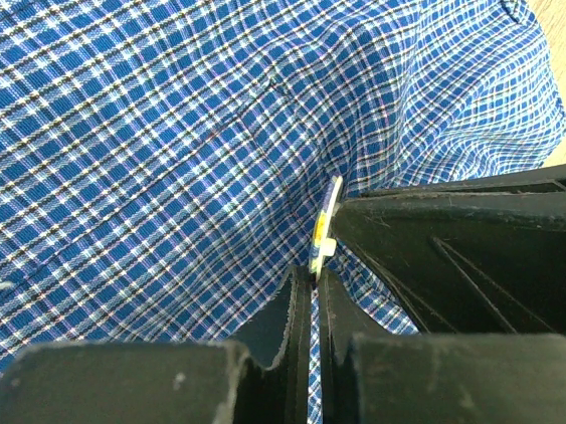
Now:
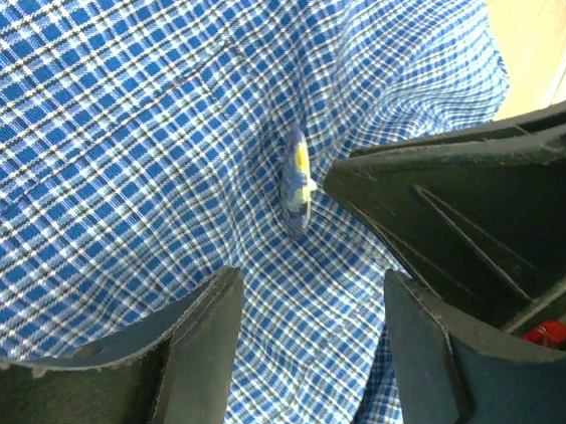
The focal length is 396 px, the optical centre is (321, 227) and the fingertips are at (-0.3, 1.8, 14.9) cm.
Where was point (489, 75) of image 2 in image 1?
[546, 118]
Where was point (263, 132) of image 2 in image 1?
[309, 175]
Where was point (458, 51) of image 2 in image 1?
[517, 92]
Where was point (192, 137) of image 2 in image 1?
[230, 188]
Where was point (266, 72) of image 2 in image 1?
[316, 110]
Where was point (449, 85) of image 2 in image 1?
[503, 127]
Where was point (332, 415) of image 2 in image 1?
out of view
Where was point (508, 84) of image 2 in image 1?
[565, 128]
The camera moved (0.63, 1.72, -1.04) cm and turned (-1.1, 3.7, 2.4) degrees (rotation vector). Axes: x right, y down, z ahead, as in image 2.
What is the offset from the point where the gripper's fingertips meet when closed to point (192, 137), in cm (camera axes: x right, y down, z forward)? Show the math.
Match in image 1: (230, 188)
Lens distortion: small
Corrected for the turn = (230, 188) rotated by (1.1, -3.7, -2.4) degrees = (201, 184)
Shift in y = 184 - 137 = 47 px
Pixels from centre = 184 - 227 = -43 px
Depth = (focal length * move down - pixels from centre * move ahead) / shift = (396 * 1.72 - (-43) * (-1.04)) / 47 = (681.12 - 44.72) / 47 = 636.4 / 47 = 13.5 cm
Right of the camera = (x - centre x) * depth / focal length = (192 - 321) * 13.5 / 396 = -4.4 cm
Down from the camera = (y - centre y) * depth / focal length = (137 - 227) * 13.5 / 396 = -3.1 cm
From the fingertips = (right, down, depth) - fingertips = (-4.4, -3.1, 13.5) - (-0.3, 1.8, 14.9) = (-4.1, -4.9, -1.4) cm
Would the fingertips close on that exact spot? no
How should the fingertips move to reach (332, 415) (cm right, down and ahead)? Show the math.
Match in image 1: out of view, so can't triangulate
Estimated depth ≈ 17.4 cm
Right of the camera = (x - centre x) * depth / focal length = (332 - 321) * 17.4 / 396 = 0.5 cm
Down from the camera = (y - centre y) * depth / focal length = (415 - 227) * 17.4 / 396 = 8.3 cm
From the fingertips = (right, down, depth) - fingertips = (0.5, 8.3, 17.4) - (-0.3, 1.8, 14.9) = (0.8, 6.5, 2.5) cm
Would the fingertips close on that exact spot? no
